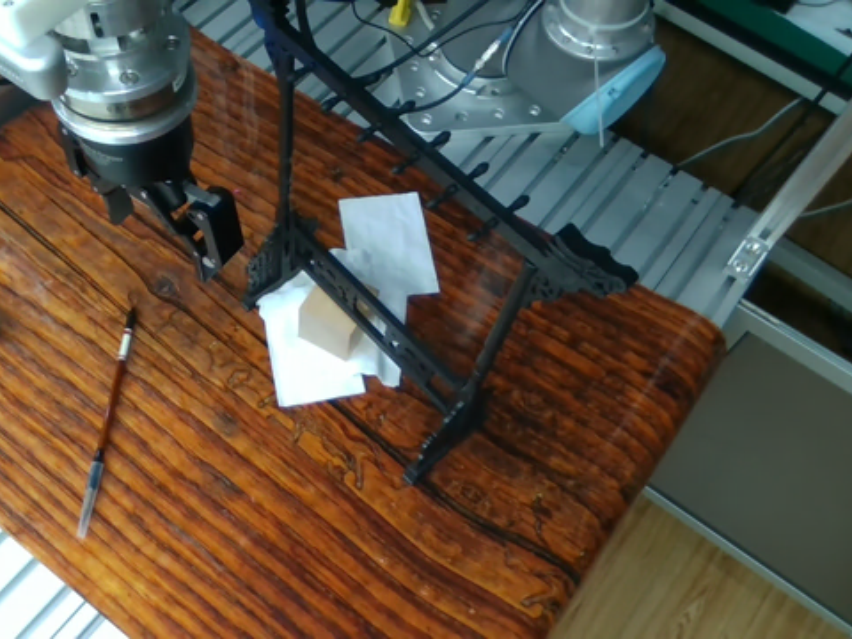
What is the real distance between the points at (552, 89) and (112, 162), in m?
0.560
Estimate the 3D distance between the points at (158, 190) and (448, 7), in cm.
55.6
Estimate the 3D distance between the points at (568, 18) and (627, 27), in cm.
5.7
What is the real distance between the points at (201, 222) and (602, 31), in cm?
49.2
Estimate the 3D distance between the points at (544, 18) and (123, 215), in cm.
49.6
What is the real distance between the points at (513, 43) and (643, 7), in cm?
15.4
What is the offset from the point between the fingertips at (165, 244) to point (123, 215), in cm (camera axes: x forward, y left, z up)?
0.9, 3.6, 2.4
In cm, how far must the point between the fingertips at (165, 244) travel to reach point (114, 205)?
4.9
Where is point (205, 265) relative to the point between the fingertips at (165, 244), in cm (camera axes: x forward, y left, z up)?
-3.6, -3.6, -1.9
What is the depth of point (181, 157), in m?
0.534
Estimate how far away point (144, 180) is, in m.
0.528
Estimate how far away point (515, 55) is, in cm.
91.0
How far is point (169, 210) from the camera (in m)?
0.575
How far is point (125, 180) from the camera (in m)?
0.527
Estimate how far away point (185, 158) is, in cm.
53.9
